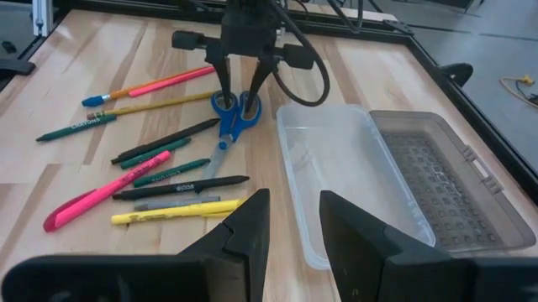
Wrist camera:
Question: Which direction, left or right, in the image should the green pen at (145, 180) be carried to place it onto the scissors?
Answer: right

Question: Viewing this image upside down (turned, not mirrored), which side of the grey pen at (143, 205) is the scissors on, left or right?
Answer: left

Question: Moving the grey pen at (143, 205) away from the photo's centre by pulling: which side is the puller on, left or right?
Answer: left

Question: Relative to the black pen at (197, 185), is a rightward gripper move in the camera view a move away from or toward it?
Answer: away from

